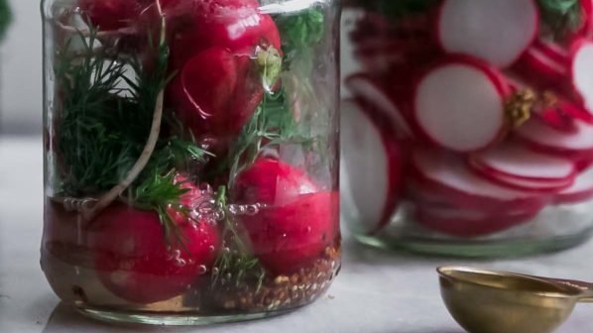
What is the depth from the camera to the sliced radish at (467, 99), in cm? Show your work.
Edges: (413, 93), (510, 93)
Real size across the view ≈ 2.8 cm
Size in the image = 510 - 413 = 97 px
Focal length ≈ 2470 px
Depth = focal length × real size / size in the image = 2470 × 2.8 / 97 = 71.3 cm
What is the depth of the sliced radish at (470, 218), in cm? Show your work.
Edges: (413, 218), (539, 211)
Real size across the view ≈ 3.7 cm
Size in the image = √((539 - 413)² + (218 - 211)²) = 126 px
Depth = focal length × real size / size in the image = 2470 × 3.7 / 126 = 72.5 cm
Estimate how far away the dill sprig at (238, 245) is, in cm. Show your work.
Edges: (223, 185), (218, 287)
Real size across the view ≈ 2.7 cm
Size in the image = √((223 - 218)² + (287 - 185)²) = 102 px
Depth = focal length × real size / size in the image = 2470 × 2.7 / 102 = 65.4 cm
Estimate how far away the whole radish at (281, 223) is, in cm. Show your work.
Edges: (275, 158), (275, 275)
Real size across the view ≈ 3.1 cm
Size in the image = 275 - 158 = 117 px
Depth = focal length × real size / size in the image = 2470 × 3.1 / 117 = 65.4 cm
